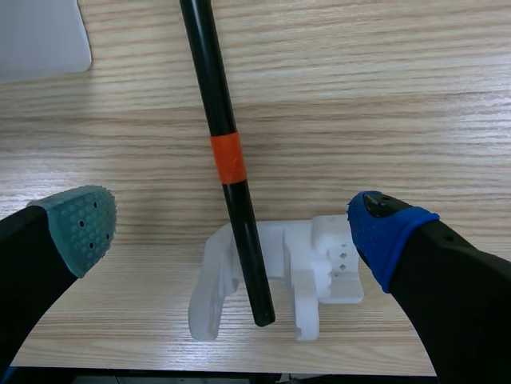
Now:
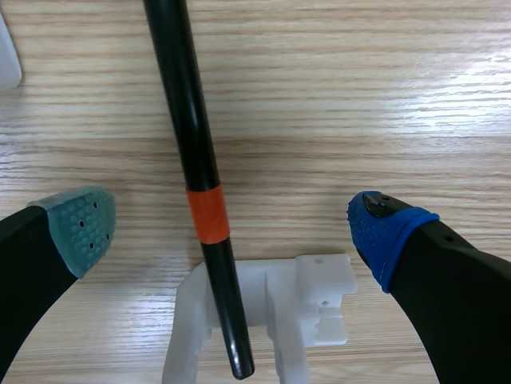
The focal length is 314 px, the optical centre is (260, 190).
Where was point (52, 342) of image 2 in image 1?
[102, 304]
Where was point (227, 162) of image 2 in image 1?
[245, 126]
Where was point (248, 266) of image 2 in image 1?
[267, 225]
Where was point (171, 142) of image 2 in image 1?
[200, 109]
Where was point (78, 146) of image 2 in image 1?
[129, 116]
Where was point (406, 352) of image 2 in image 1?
hidden
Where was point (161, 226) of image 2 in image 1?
[193, 188]
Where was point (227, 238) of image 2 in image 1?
[244, 181]
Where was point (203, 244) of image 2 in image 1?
[224, 185]
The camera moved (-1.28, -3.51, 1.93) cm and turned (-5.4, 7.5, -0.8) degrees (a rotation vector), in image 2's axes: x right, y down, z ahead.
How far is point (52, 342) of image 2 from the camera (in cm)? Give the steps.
Same point in image 1: (102, 304)
Lens distortion: small
With the camera's turn undone = (102, 304) rotated by (5.4, -7.5, 0.8) degrees = (51, 276)
Shift in y = 276 − 342 = -66 px
Pixels from centre = 276 − 190 = 86 px
Depth = (focal length × move down − pixels from centre × move ahead) ÷ shift = (314 × (-3.51) − 86 × 1.93) ÷ (-66) = (-1102.14 − 165.98) ÷ (-66) = -1268.12 ÷ (-66) = 19.2 cm
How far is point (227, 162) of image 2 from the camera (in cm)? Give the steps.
Same point in image 1: (245, 126)
Lens distortion: small
With the camera's turn undone = (245, 126) rotated by (5.4, -7.5, 0.8) degrees = (204, 93)
Shift in y = 93 − 162 = -69 px
Pixels from centre = 93 − 190 = -97 px
Depth = (focal length × move down − pixels from centre × move ahead) ÷ shift = (314 × (-3.51) − (-97) × 1.93) ÷ (-69) = (-1102.14 − (-187.21)) ÷ (-69) = -914.93 ÷ (-69) = 13.3 cm
